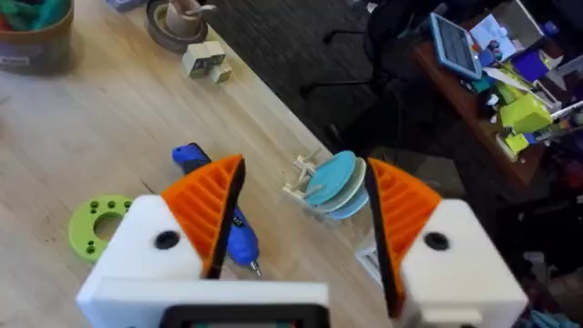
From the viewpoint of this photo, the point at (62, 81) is 51 cm away.
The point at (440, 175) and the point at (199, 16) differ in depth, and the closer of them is the point at (199, 16).
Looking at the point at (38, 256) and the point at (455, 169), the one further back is the point at (455, 169).
